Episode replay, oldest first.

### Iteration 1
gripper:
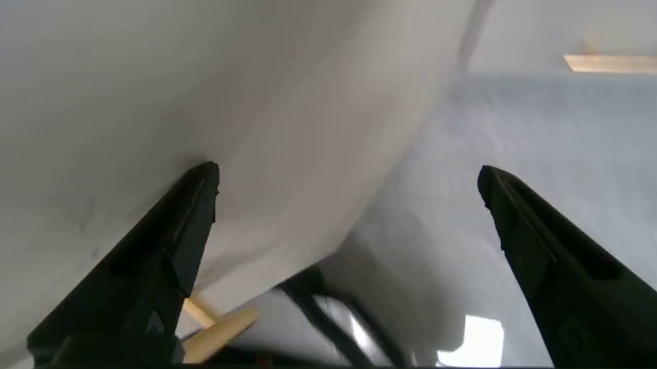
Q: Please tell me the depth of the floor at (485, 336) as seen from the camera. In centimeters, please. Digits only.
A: 69.4
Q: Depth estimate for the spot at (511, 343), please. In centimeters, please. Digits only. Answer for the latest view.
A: 67.4

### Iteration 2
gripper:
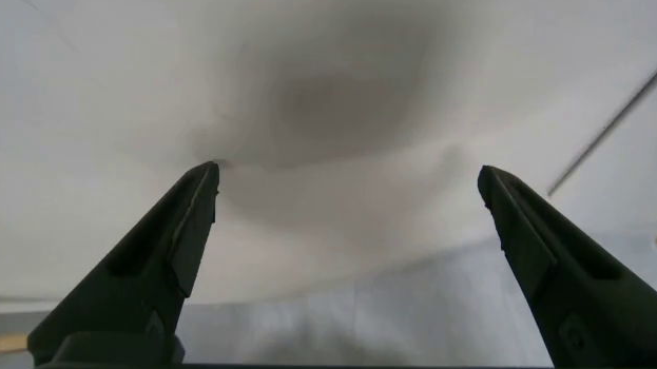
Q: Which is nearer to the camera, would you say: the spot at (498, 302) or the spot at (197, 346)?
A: spot at (498, 302)
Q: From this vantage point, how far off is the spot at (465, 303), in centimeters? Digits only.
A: 63.7
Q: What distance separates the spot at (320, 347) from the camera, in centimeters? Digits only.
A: 70.7
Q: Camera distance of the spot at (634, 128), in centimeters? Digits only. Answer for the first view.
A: 64.1
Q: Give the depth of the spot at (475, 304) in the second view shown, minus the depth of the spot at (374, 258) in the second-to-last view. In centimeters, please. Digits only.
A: -11.4
